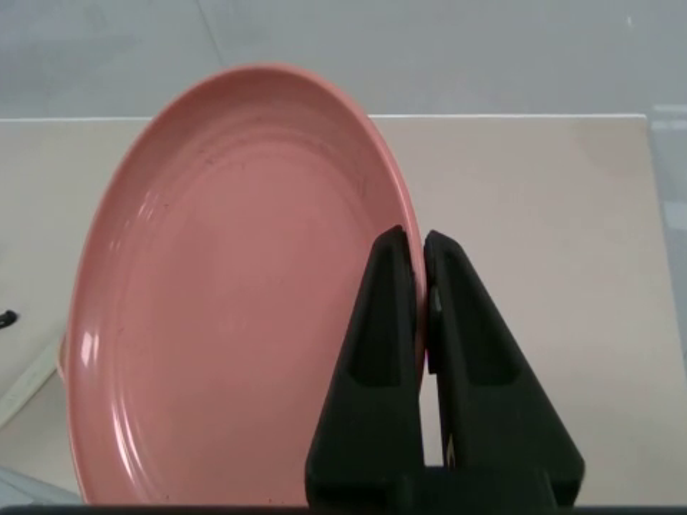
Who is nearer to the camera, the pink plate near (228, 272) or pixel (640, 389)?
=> The pink plate near (228, 272).
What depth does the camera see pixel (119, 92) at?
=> 36.2 in.
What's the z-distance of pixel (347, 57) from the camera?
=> 26.7 in.
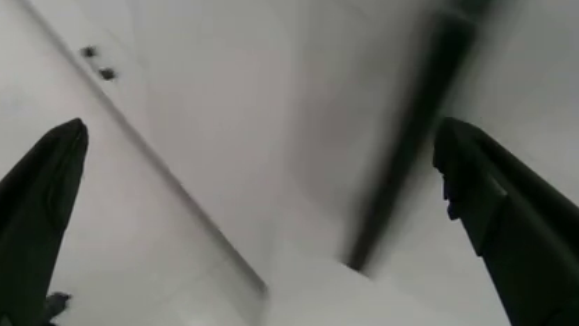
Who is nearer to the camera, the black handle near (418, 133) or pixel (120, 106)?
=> The black handle near (418, 133).
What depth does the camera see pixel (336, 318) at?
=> 19.5 in.
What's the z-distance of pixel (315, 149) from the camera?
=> 14.7 in.
